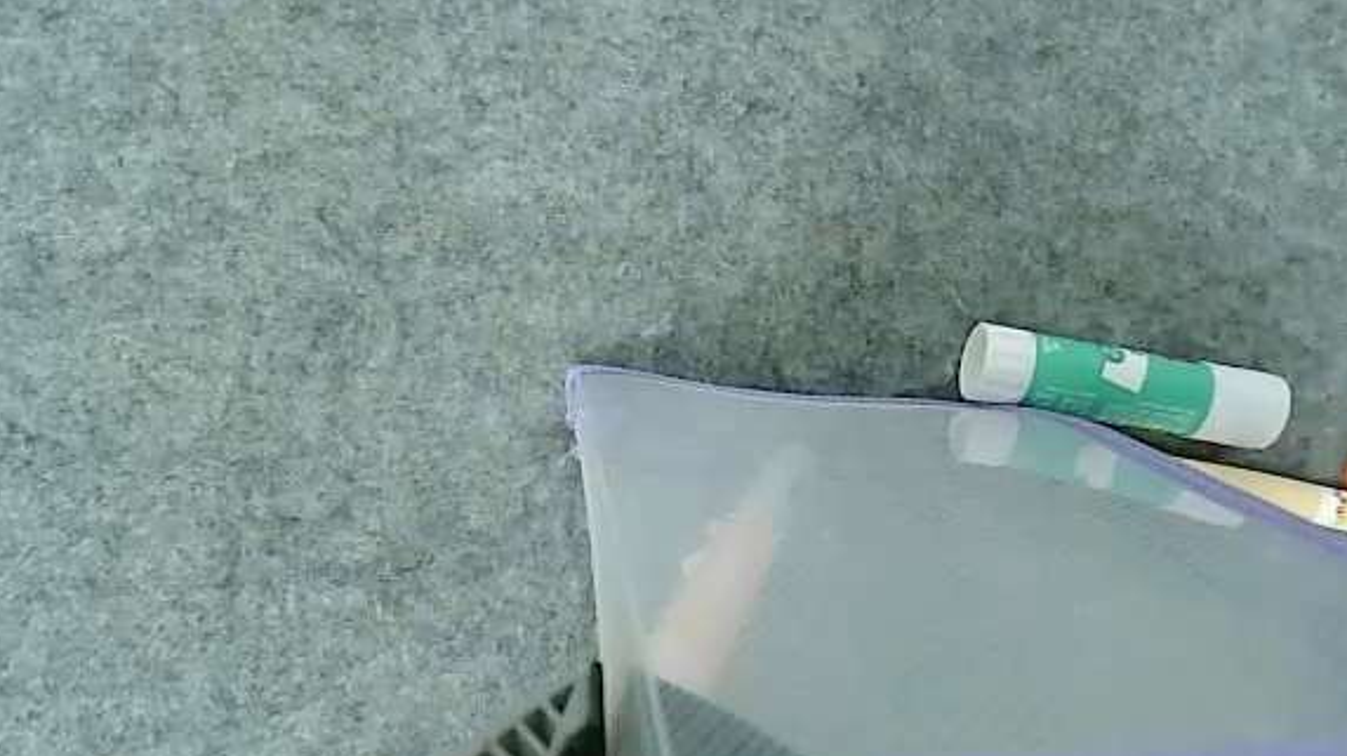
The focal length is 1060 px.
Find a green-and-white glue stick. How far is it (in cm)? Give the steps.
Location: (1122, 382)
Endpoints: (962, 359), (1289, 417)
Apparent size = √((1289 - 962)² + (417 - 359)²) = 332 px
Actual size ≈ 8.4 cm
Distance = focal length × actual size / apparent size = 1060 × 8.4 / 332 = 26.8 cm
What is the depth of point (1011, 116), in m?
0.28
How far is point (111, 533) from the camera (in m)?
0.26
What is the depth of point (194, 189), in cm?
26.1
